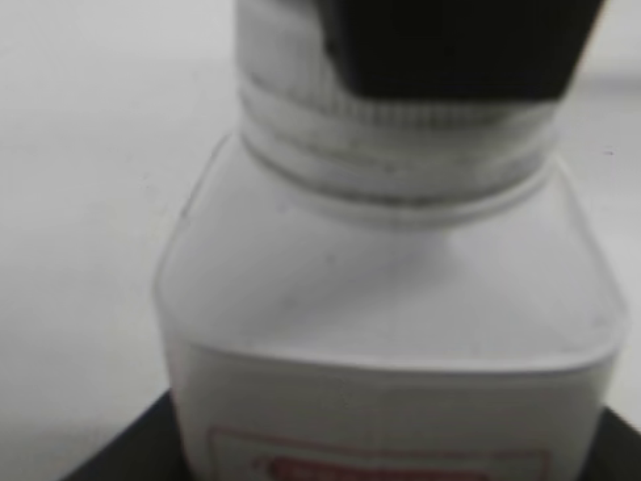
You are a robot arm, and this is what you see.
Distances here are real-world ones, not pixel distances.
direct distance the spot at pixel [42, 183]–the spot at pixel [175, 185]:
52 mm
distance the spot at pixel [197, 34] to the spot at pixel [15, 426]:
292 mm
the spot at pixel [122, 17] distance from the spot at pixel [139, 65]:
84 mm
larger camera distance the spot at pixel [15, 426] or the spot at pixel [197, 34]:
the spot at pixel [197, 34]
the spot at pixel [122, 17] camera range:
428 mm
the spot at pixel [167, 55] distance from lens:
378 mm
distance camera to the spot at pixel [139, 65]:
366 mm
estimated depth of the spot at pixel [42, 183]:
266 mm
